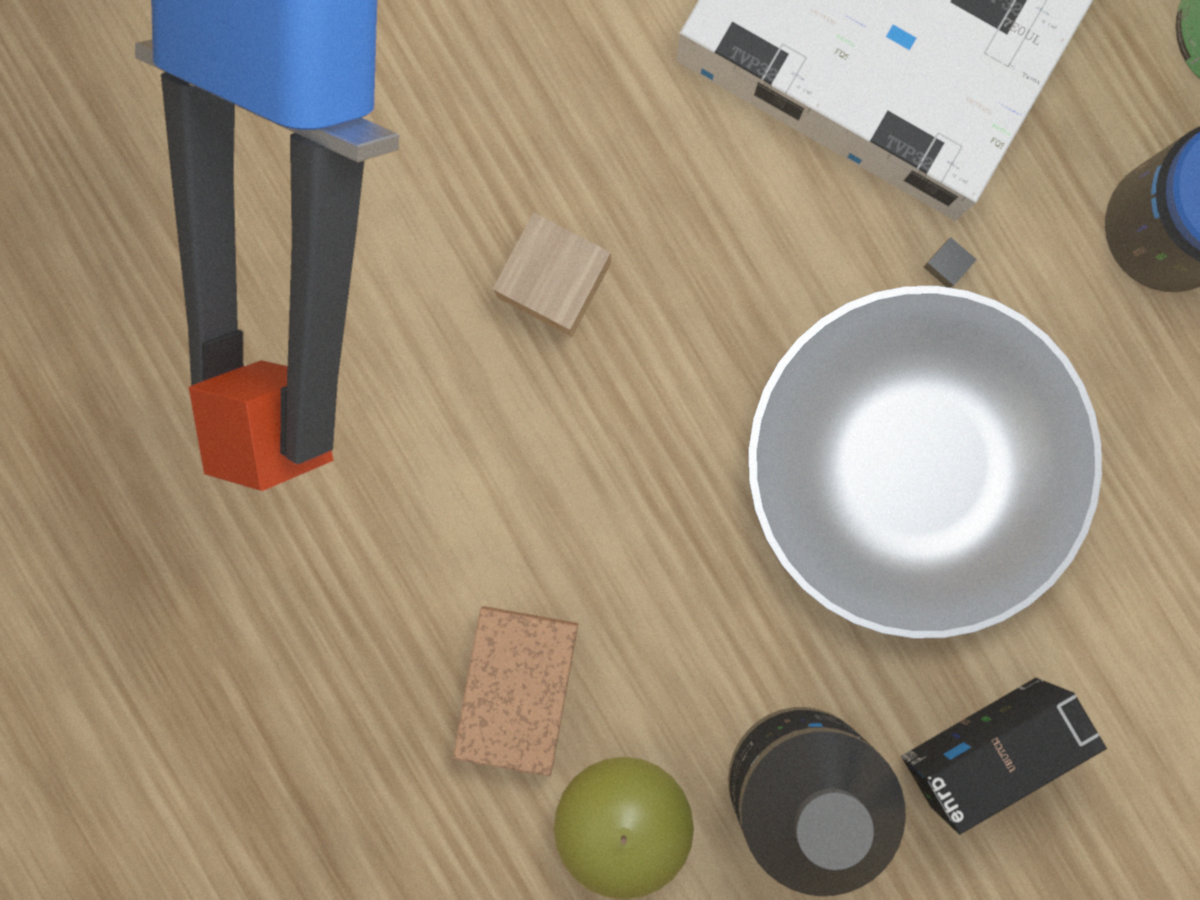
Quick one: is the bottle under 200 millimeters wide? Return a boolean.
True
How wide must the gripper open to fit around the bowl?
159 millimeters
Which one is more in the foreground, the cube at <949, 263> or the block at <245, 427>?
The block
